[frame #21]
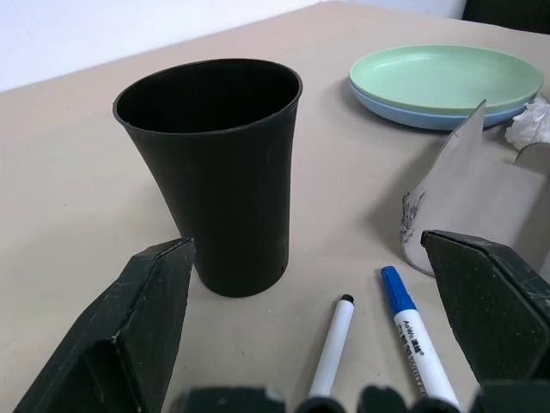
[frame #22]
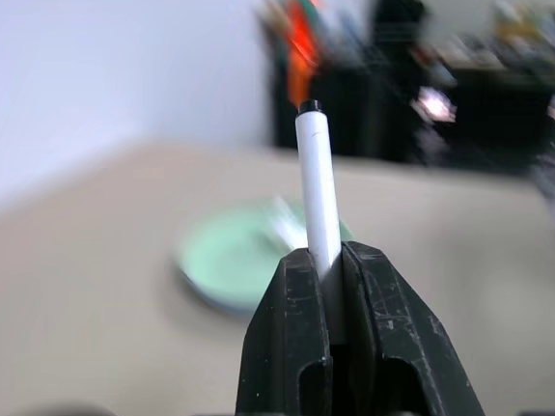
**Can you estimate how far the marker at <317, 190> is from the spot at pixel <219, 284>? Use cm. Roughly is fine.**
27 cm

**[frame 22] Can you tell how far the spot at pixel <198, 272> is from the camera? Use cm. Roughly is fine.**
36 cm

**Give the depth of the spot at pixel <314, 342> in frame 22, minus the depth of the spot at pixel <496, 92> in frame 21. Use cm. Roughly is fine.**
-30 cm

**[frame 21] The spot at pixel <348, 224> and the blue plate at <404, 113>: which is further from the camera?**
the blue plate at <404, 113>

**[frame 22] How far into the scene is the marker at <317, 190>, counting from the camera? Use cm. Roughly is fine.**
10 cm

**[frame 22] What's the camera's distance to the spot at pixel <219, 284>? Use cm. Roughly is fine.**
34 cm

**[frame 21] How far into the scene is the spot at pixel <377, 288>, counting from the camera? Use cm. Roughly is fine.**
20 cm

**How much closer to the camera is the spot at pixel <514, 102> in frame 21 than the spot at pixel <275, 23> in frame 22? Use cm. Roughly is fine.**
77 cm

